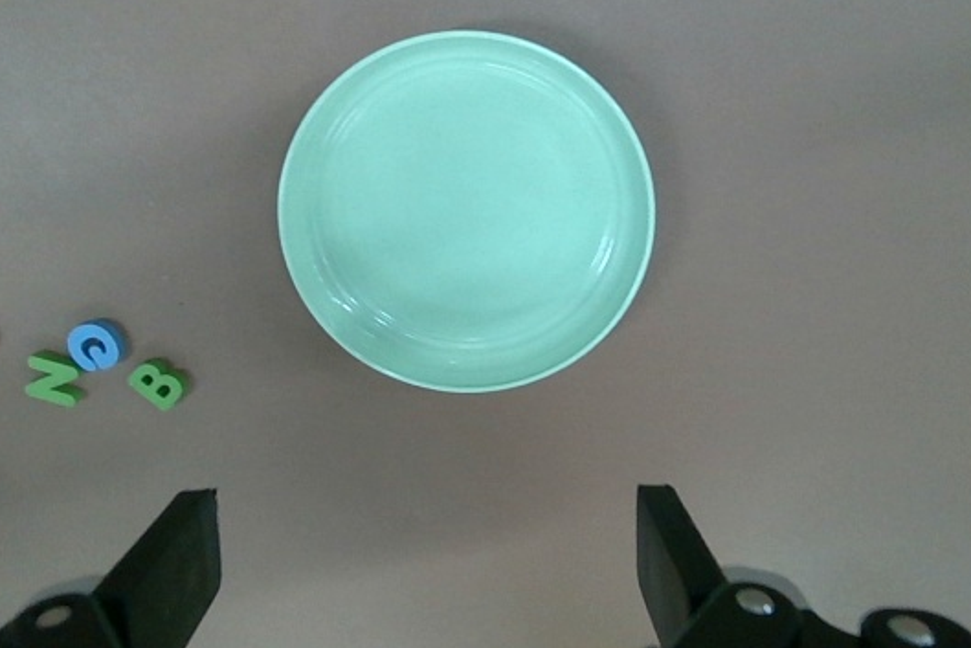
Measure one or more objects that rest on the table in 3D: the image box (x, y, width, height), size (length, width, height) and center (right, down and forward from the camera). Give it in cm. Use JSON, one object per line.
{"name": "mint green plate", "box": [279, 31, 374, 362], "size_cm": [19.3, 19.3, 2.3], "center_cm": [-1.1, -5.7, 38.4]}

